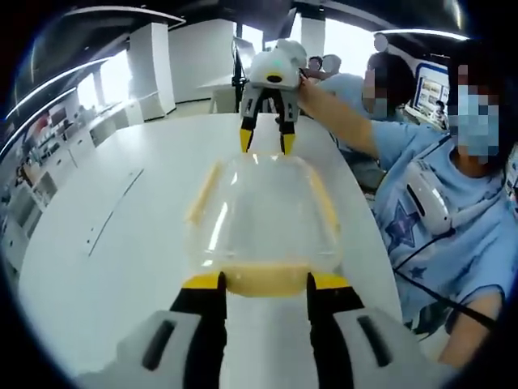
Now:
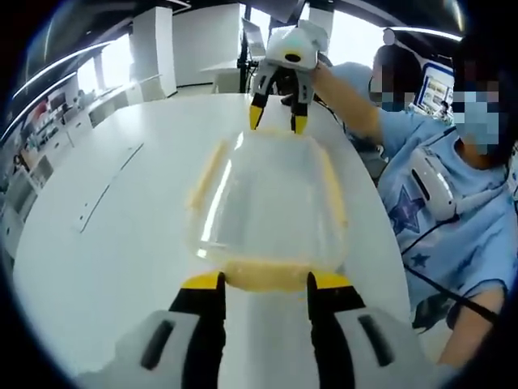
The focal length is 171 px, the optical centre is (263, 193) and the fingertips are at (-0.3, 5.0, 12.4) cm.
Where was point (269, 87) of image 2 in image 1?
[260, 107]
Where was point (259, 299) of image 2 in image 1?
[260, 305]
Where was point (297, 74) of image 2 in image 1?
[282, 93]
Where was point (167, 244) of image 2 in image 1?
[168, 262]
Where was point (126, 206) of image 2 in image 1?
[130, 230]
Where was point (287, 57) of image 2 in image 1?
[269, 79]
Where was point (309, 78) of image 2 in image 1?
[295, 95]
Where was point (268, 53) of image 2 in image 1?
[251, 76]
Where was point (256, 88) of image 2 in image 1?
[244, 112]
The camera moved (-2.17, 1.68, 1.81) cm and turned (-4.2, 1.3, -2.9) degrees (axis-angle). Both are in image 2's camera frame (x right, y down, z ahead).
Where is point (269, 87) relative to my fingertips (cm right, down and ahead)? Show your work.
Same point in image 1: (260, 107)
Lens distortion: too large to triangulate
Estimated depth ≈ 22.9 cm
Right of the camera ≈ 1.0 cm
Down from the camera ≈ -16.3 cm
From the fingertips = (right, down, depth) - fingertips = (1.0, -16.3, 22.9) - (-0.3, 5.0, 12.4) = (1.3, -21.3, 10.5) cm
Between the fingers? no
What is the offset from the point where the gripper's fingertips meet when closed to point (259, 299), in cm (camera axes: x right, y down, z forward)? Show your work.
Same point in image 1: (260, 305)
Lens distortion: too large to triangulate
Estimated depth ≈ 16.0 cm
Right of the camera ≈ -0.4 cm
Down from the camera ≈ 11.5 cm
From the fingertips = (right, down, depth) - fingertips = (-0.4, 11.5, 16.0) - (-0.3, 5.0, 12.4) = (-0.1, 6.5, 3.6) cm
Between the fingers? no
